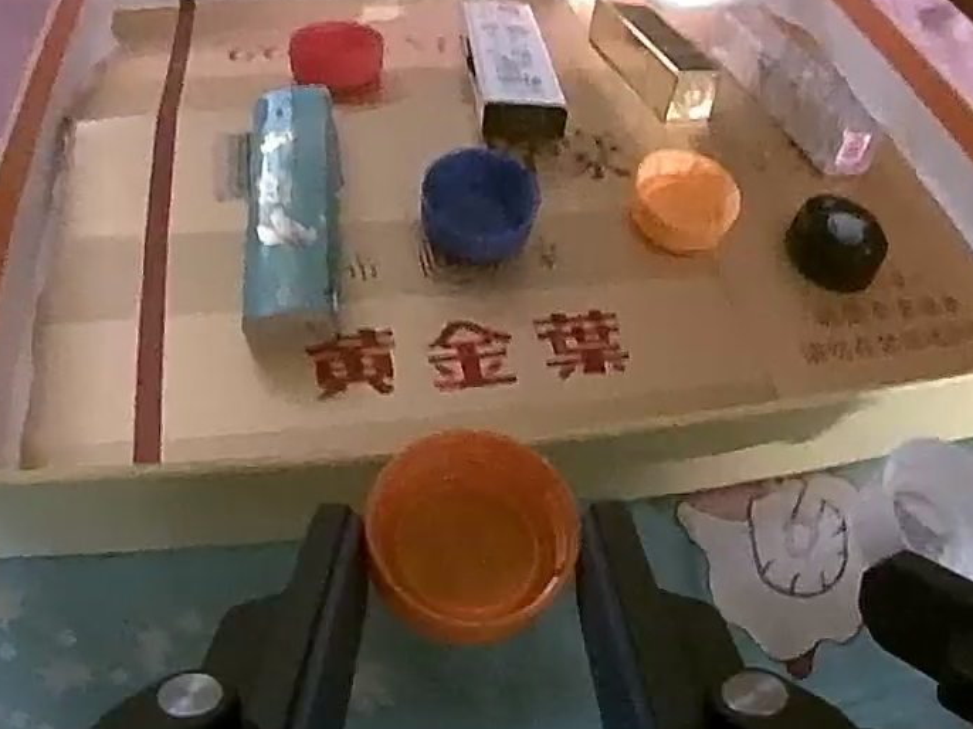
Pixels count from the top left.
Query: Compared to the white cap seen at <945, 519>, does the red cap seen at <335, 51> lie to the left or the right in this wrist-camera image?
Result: left
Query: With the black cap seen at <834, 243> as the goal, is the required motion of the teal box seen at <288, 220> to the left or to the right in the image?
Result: right
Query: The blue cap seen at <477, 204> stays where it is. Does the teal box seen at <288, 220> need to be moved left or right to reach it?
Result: right
